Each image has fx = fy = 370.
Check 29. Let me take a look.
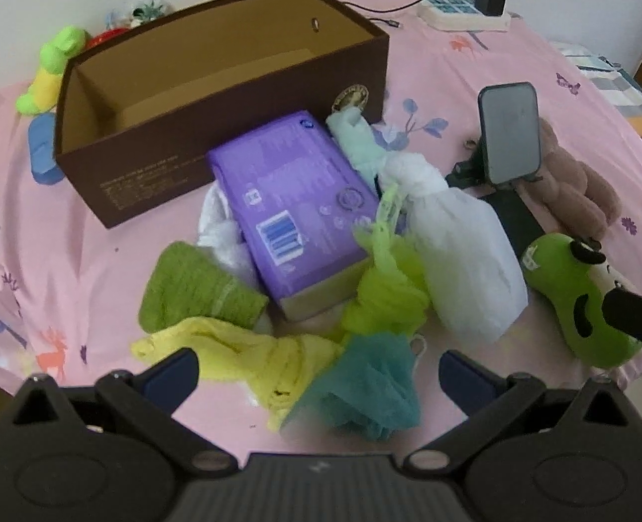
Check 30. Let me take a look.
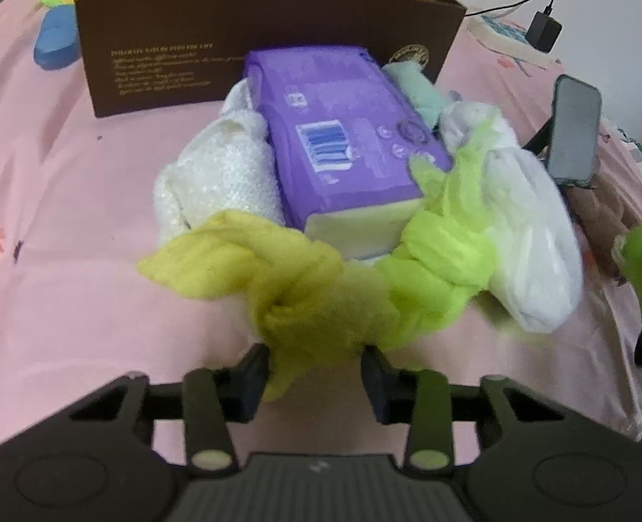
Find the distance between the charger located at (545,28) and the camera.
about 44.9 cm

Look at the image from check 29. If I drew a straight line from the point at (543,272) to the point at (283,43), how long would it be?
about 43.2 cm

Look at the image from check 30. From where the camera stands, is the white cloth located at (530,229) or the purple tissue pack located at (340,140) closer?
the white cloth

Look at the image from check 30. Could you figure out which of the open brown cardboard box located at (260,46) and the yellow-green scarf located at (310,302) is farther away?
the open brown cardboard box

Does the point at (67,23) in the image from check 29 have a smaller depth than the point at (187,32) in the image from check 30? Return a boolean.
false

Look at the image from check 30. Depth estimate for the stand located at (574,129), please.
about 22.5 cm

